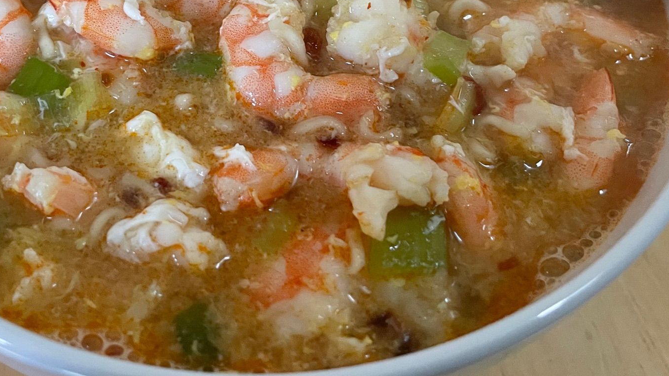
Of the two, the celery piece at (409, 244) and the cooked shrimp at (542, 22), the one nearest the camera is the celery piece.
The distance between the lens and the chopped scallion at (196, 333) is 17.5 centimetres.
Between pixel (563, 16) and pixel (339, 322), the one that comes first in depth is pixel (339, 322).
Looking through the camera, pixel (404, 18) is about 21.3 centimetres away.
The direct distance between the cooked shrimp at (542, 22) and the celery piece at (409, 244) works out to 7.5 centimetres.
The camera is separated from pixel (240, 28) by 21.0 centimetres.
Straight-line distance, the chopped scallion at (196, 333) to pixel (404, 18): 8.7 centimetres.
